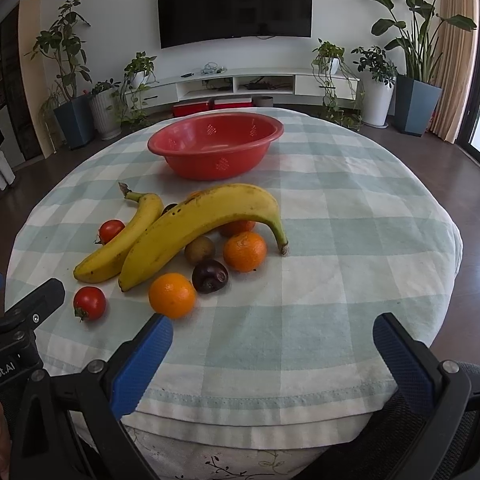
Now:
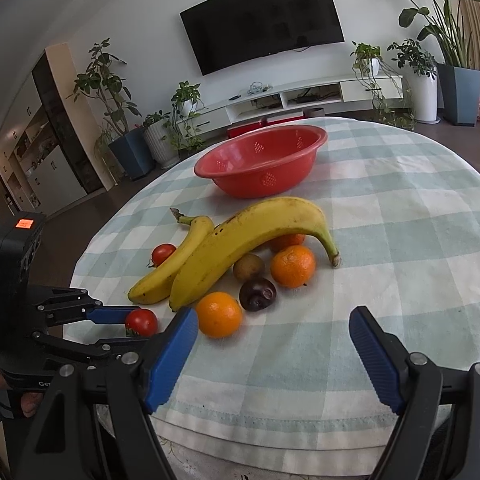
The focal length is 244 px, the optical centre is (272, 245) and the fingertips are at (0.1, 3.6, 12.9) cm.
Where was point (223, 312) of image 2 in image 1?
[178, 293]
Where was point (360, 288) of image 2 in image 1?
[306, 276]
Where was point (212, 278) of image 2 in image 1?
[165, 258]
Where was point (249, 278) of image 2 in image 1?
[201, 260]
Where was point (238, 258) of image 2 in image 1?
[192, 240]
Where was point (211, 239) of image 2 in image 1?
[167, 219]
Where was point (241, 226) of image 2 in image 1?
[199, 209]
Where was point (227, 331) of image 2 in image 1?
[182, 311]
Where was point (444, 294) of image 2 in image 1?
[383, 286]
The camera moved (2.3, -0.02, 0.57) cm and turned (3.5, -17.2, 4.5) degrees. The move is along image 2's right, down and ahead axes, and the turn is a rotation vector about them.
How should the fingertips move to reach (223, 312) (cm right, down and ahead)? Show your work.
Match in image 1: (178, 293)
Lens distortion: too large to triangulate
Estimated depth: about 17.3 cm
Right of the camera: about -3.6 cm
Down from the camera: about 4.9 cm
Offset = (right, down, depth) - fingertips = (-3.6, 4.9, 17.3) - (0.1, 3.6, 12.9) = (-3.7, 1.3, 4.4) cm
If I closed now, would that point be between the fingertips? no
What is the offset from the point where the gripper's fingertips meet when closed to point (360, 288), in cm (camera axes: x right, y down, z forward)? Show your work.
Match in image 1: (306, 276)
Lens distortion: too large to triangulate
Estimated depth: about 18.6 cm
Right of the camera: about 7.1 cm
Down from the camera: about 3.5 cm
Offset = (right, down, depth) - fingertips = (7.1, 3.5, 18.6) - (0.1, 3.6, 12.9) = (7.0, -0.1, 5.7) cm
If I closed now, would that point be between the fingertips? no
